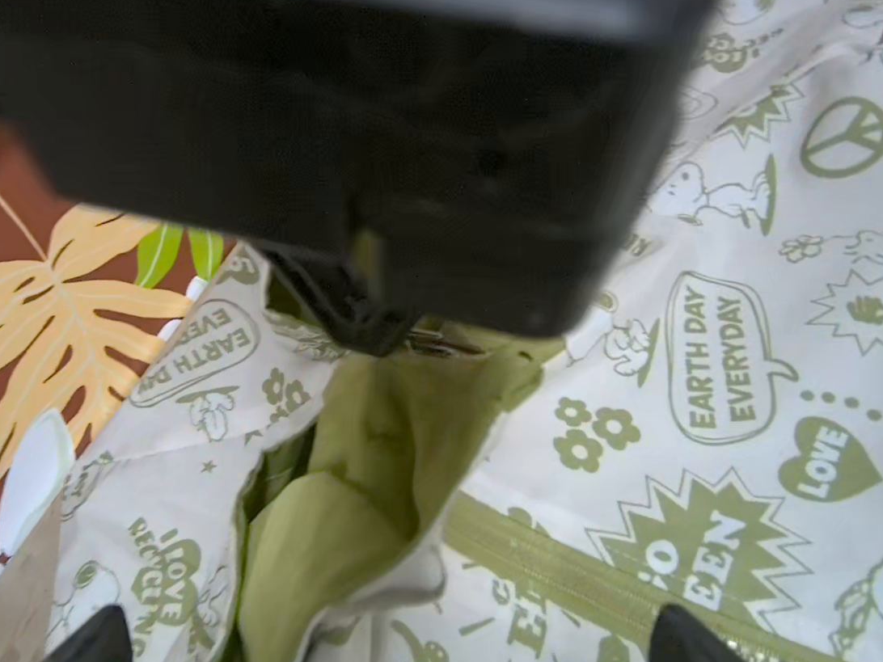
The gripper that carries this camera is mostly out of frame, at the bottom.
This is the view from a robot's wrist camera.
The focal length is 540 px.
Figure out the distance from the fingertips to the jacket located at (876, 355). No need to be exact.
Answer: 20cm
